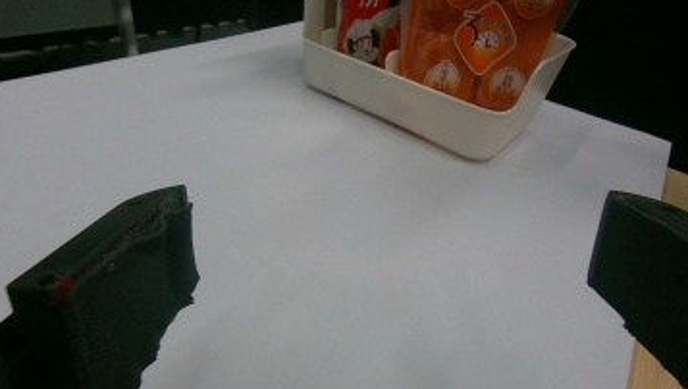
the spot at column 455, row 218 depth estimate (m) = 0.294
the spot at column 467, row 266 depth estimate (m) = 0.257
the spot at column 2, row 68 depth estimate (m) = 1.728
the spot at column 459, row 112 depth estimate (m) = 0.337
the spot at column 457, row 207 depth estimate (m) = 0.306
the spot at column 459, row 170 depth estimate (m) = 0.347
